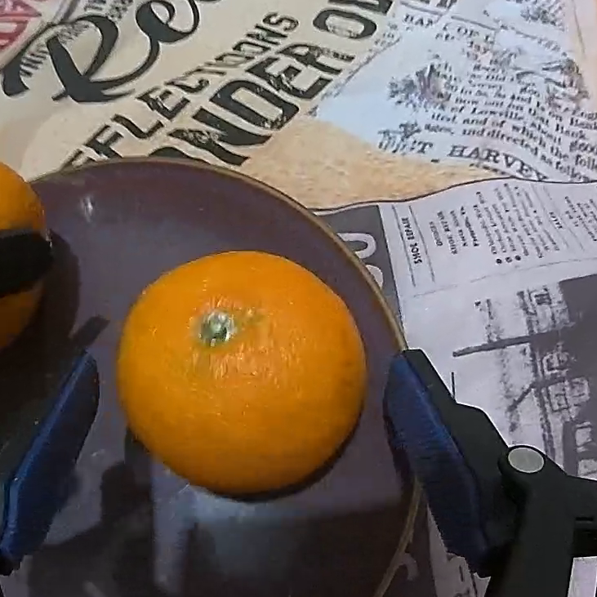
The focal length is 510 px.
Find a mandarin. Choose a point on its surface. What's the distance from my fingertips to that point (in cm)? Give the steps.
Where the fingertips would meet: at (244, 374), depth ≈ 12.9 cm
Mandarin: at (243, 369), depth ≈ 10.9 cm
Forward = object depth − fingertip depth = 10.9 − 12.9 = -2.0 cm
Right of the fingertips ≈ 0.0 cm
Down from the fingertips ≈ -0.7 cm
Straight-line distance = √(forward² + right² + down²) = √((-2.0)² + 0.0² + (-0.7)²) = 2.1 cm
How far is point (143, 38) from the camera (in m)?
0.306
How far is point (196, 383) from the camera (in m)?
0.110
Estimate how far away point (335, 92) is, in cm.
25.0
